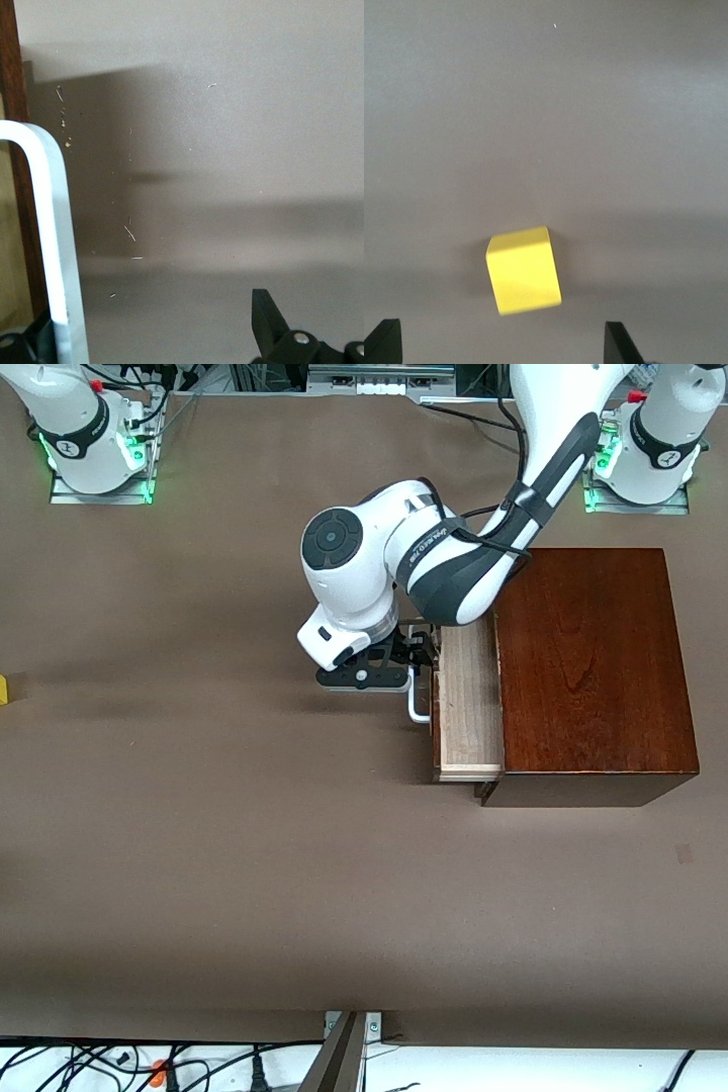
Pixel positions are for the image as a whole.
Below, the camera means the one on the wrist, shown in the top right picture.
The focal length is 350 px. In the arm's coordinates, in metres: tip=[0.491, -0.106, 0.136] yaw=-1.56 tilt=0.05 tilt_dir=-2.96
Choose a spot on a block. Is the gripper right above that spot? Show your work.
Block: at (524, 270)
Going straight down, the gripper lands at: (512, 263)
Gap right in the image: about 0.009 m
Gap up in the image: about -0.005 m
Image right, in the arm's axes = (cos(yaw), sin(yaw)) = (cos(-1.56), sin(-1.56)) = (0.011, -1.000)
Image up, in the arm's axes = (-sin(yaw), cos(yaw)) = (1.000, 0.011)
Move = gap right * image right + gap up * image up = 0.009 * (0.011, -1.000) + (-0.005) * (1.000, 0.011) = (-0.005, -0.009) m
New position = tip + move = (0.491, -0.106) + (-0.005, -0.009) = (0.486, -0.115) m
Length of the move = sqrt((-0.005)^2 + (-0.009)^2) = 0.010 m
Lined up (within 0.02 m)? 0.010 < 0.02, so yes
